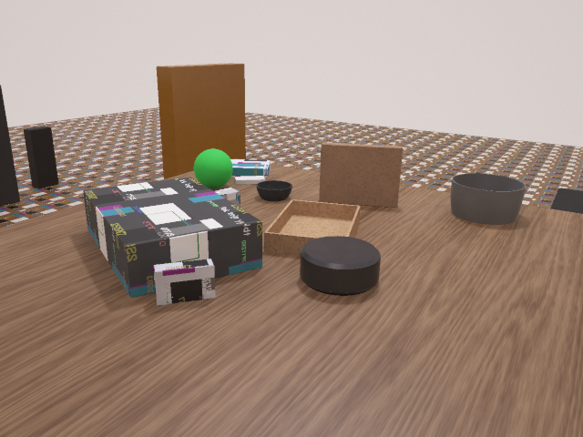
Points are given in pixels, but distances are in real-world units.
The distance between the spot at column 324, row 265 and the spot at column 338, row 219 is 22.6cm.
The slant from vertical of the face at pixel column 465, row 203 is 5°.
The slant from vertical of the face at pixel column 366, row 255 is 89°.
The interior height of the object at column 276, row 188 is 1.7cm.
